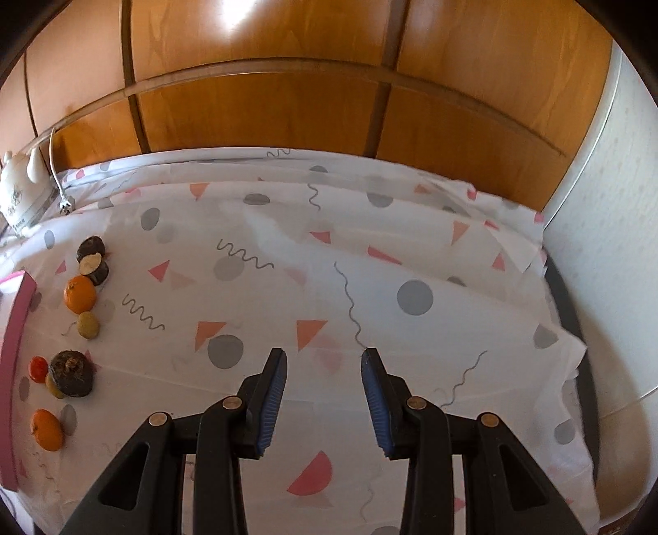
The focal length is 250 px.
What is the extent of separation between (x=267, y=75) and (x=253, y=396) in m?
0.364

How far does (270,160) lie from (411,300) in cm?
28.0

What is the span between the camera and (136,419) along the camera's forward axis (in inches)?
5.57

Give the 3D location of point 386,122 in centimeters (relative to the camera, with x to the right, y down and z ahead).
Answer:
(8.9, -23.1, 29.6)

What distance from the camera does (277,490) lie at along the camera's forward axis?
13.2cm

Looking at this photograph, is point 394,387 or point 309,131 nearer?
point 394,387

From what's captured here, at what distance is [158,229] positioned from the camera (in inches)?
10.01

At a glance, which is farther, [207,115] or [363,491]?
[207,115]

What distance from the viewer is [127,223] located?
251 mm

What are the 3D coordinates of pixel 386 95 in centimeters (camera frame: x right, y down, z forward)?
(8.5, -25.8, 26.2)

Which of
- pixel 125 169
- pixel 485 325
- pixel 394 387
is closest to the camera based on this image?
pixel 394 387

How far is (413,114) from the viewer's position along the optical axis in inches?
10.98

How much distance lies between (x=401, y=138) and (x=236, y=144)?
250 millimetres

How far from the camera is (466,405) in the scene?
0.175 meters

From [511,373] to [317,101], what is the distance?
0.395 m

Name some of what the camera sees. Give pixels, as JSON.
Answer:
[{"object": "white wall", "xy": [609, 288]}, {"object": "dark fruit", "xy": [74, 373]}]

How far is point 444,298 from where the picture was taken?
0.194 metres

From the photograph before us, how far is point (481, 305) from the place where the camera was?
0.185 metres
